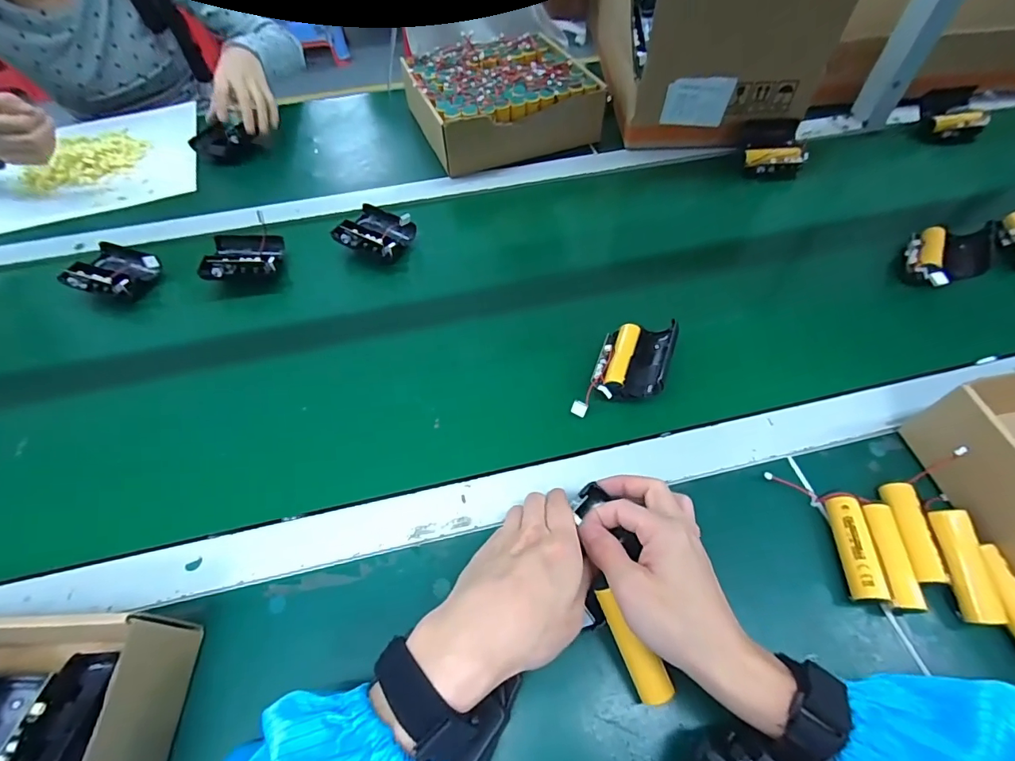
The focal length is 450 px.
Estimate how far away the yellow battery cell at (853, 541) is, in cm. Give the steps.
Edge pixels: (837, 495), (872, 600)
Actual size: about 8.1 cm
Size in pixels = sqrt((872 - 837)^2 + (600 - 495)^2) = 111 px
Distance from the camera = focal length * actual size / size in pixels = 450 * 8.1 / 111 = 32.8 cm
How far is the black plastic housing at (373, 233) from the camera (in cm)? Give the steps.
Edge pixels: (342, 220), (408, 247)
Actual size: about 8.6 cm
Size in pixels = sqrt((408 - 342)^2 + (247 - 220)^2) = 71 px
Distance from the camera = focal length * actual size / size in pixels = 450 * 8.6 / 71 = 54.5 cm
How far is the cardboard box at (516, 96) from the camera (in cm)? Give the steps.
Edge pixels: (417, 125), (598, 78)
Actual size: about 27.8 cm
Size in pixels = sqrt((598 - 417)^2 + (125 - 78)^2) = 187 px
Distance from the camera = focal length * actual size / size in pixels = 450 * 27.8 / 187 = 66.9 cm
